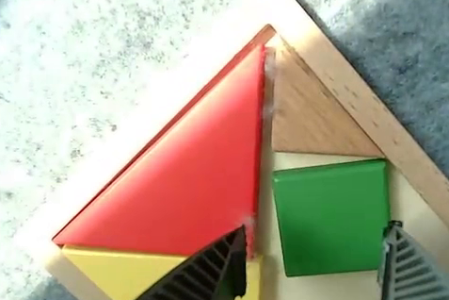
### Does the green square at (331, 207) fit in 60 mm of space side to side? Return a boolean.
true

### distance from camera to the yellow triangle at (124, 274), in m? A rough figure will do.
about 0.15 m

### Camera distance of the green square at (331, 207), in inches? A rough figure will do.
about 5 in

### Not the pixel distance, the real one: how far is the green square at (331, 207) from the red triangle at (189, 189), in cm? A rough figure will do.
about 5 cm

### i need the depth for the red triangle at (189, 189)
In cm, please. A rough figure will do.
about 14 cm

